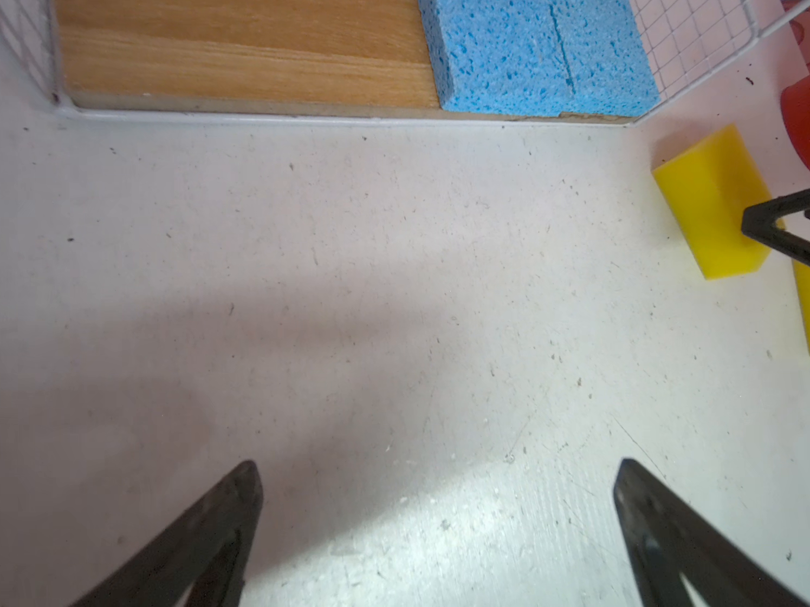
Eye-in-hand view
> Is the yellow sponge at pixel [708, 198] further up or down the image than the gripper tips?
up
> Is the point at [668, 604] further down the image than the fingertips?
yes
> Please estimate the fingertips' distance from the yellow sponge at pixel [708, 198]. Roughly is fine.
25 centimeters
